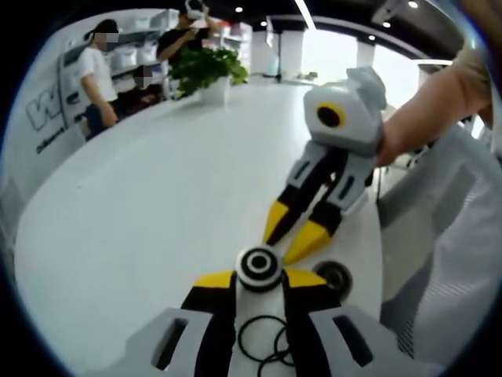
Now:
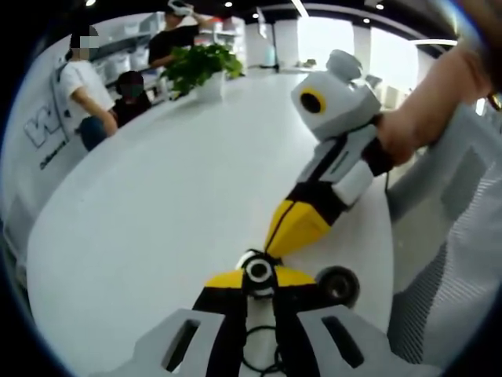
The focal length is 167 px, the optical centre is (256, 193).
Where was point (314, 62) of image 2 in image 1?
[315, 75]
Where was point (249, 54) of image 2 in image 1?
[252, 61]
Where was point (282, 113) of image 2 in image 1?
[283, 122]
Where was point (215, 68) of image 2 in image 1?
[221, 72]
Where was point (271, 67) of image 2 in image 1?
[274, 77]
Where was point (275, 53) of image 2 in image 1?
[279, 63]
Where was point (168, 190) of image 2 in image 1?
[170, 184]
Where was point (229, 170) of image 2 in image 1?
[231, 170]
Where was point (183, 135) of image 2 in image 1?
[185, 134]
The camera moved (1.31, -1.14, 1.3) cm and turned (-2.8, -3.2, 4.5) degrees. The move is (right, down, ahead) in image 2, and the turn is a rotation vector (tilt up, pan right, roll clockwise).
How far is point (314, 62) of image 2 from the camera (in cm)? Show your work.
Match in image 1: (315, 75)
Lens distortion: too large to triangulate
Estimated depth ≈ 265.1 cm
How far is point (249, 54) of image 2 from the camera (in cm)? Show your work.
Match in image 1: (252, 61)
Lens distortion: too large to triangulate
Estimated depth ≈ 268.3 cm
